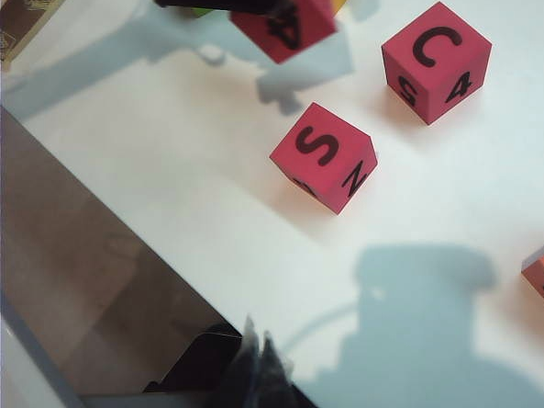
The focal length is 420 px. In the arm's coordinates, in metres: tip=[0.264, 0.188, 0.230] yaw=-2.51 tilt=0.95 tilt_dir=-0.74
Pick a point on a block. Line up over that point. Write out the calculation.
Block: pixel (435, 61)
Going straight down, the gripper lands at: (370, 353)
Offset right in the image ≈ 0.057 m
Offset up in the image ≈ 0.180 m
Image right, in the arm's axes = (cos(yaw), sin(yaw)) = (cos(-2.51), sin(-2.51)) = (-0.807, -0.590)
Image up, in the arm's axes = (-sin(yaw), cos(yaw)) = (0.590, -0.807)
Move = offset right * image right + offset up * image up = 0.057 * (-0.807, -0.590) + 0.180 * (0.590, -0.807) = (0.060, -0.179) m
Target = tip + move = (0.264, 0.188) + (0.060, -0.179) = (0.324, 0.009) m
Length of the move = sqrt(0.060^2 + (-0.179)^2) = 0.189 m
Lined up already (within 0.02 m)? 0.189 >= 0.02, so no
